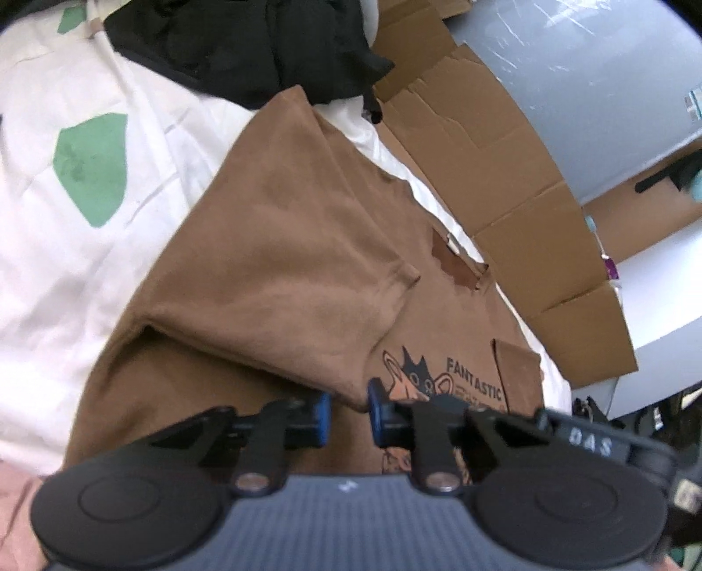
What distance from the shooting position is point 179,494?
0.165 ft

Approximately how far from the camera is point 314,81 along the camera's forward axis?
0.771 feet

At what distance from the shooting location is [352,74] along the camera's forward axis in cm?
26.2

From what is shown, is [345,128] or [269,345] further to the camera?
[345,128]

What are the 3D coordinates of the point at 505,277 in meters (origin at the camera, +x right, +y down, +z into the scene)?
(0.295, -0.056, 0.553)

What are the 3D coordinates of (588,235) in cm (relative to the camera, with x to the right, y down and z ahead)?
(41.8, -12.4, 43.9)

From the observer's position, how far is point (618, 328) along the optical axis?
18.04 inches

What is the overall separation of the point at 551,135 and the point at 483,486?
57.5 centimetres

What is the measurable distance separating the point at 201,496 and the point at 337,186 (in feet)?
0.738

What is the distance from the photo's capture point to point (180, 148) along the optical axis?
158mm

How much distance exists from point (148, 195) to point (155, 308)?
0.064m

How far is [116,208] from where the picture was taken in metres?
0.120

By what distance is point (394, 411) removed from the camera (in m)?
0.104

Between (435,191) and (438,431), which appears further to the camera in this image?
(435,191)

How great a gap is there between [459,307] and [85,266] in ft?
1.064

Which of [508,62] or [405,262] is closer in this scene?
[405,262]

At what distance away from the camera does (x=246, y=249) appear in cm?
15.4

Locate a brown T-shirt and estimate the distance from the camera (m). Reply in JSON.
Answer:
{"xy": [272, 246], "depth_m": 0.166}

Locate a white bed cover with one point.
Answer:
[66, 246]
